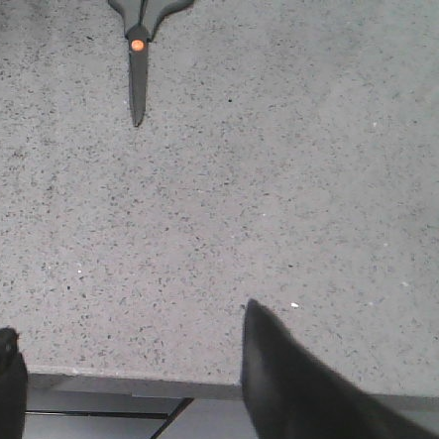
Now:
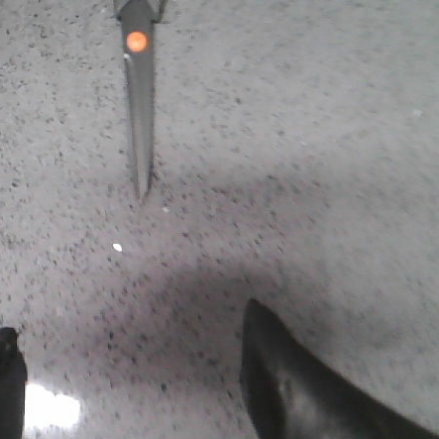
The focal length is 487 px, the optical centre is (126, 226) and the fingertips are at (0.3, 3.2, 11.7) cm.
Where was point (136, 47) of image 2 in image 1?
[137, 48]
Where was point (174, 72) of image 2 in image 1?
[161, 66]
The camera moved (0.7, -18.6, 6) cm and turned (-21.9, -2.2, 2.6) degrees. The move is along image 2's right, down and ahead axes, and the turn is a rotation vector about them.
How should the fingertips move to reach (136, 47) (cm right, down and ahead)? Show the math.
Same point in image 1: (137, 48)
Lens distortion: small
Corrected for the turn = (137, 48) rotated by (21.9, 2.2, -2.6) degrees = (146, -214)
Shift in y = -214 − 47 = -261 px
Pixels from centre = -214 − 226 = -440 px
Depth = (focal length × move down − pixels from centre × move ahead) ÷ shift = (487 × (-18.6) − (-440) × 6) ÷ (-261) = (-9058.2 − (-2640)) ÷ (-261) = -6418.2 ÷ (-261) = 24.6 cm
Right of the camera = (x − centre x) × depth ÷ focal length = (136 − 126) × 24.6 ÷ 487 = 0.5 cm
Down from the camera = (y − centre y) × depth ÷ focal length = (47 − 226) × 24.6 ÷ 487 = -9.0 cm
Offset = (right, down, depth) − fingertips = (0.5, -9.0, 24.6) − (0.3, 3.2, 11.7) = (0.2, -12.2, 12.9) cm
Between the fingers? no
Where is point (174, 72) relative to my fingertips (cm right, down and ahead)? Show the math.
Same point in image 1: (161, 66)
Lens distortion: small
Corrected for the turn = (161, 66) rotated by (21.9, 2.2, -2.6) degrees = (177, -188)
Shift in y = -188 − 72 = -260 px
Pixels from centre = -188 − 226 = -414 px
Depth = (focal length × move down − pixels from centre × move ahead) ÷ shift = (487 × (-18.6) − (-414) × 6) ÷ (-260) = (-9058.2 − (-2484)) ÷ (-260) = -6574.2 ÷ (-260) = 25.3 cm
Right of the camera = (x − centre x) × depth ÷ focal length = (174 − 126) × 25.3 ÷ 487 = 2.5 cm
Down from the camera = (y − centre y) × depth ÷ focal length = (72 − 226) × 25.3 ÷ 487 = -8.0 cm
Offset = (right, down, depth) − fingertips = (2.5, -8.0, 25.3) − (0.3, 3.2, 11.7) = (2.2, -11.2, 13.6) cm
Between the fingers? no
